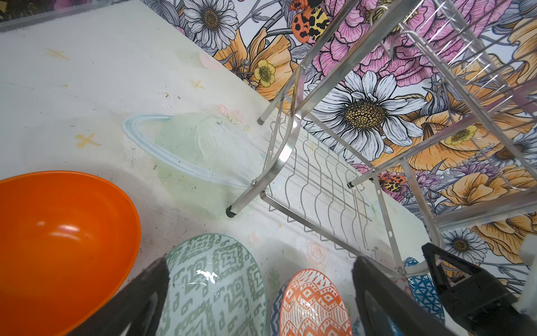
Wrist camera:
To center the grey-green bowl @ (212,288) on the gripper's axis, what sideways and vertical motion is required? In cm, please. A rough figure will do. 6 centimetres left, 13 centimetres down
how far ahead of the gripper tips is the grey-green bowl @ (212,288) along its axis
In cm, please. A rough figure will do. Approximately 7 centimetres
